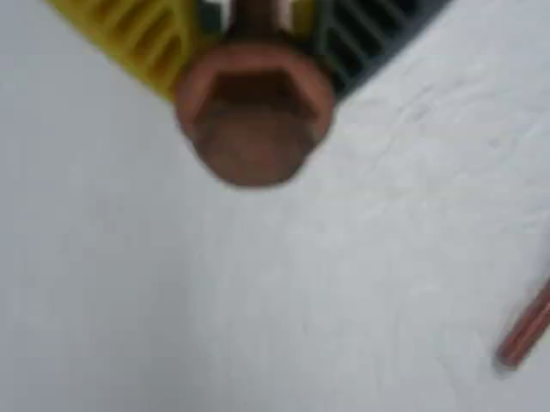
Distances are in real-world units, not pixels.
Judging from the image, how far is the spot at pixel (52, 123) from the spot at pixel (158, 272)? 15.8 centimetres
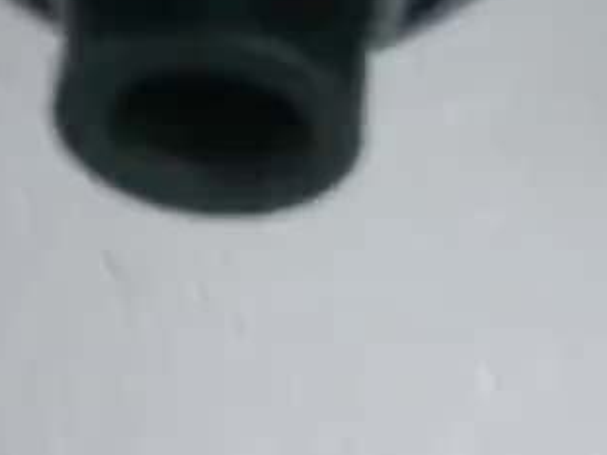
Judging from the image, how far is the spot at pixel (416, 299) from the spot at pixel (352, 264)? 2.3 centimetres
